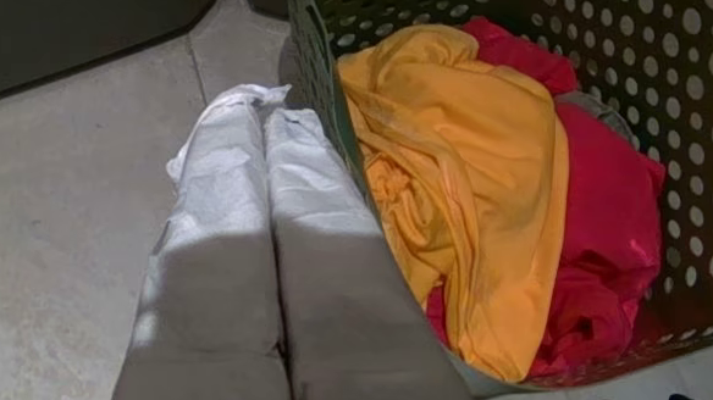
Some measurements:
(1) the camera and the yellow-orange garment at (456, 175) less than 26 centimeters apart?
Solution: no
(2) depth from camera for the pink-red garment at (601, 233)
[centimeters]
Solution: approximately 66.0 centimeters
(3) If I'm looking through this camera, how far away is the point at (560, 248)? [centimeters]
Solution: approximately 65.2 centimeters
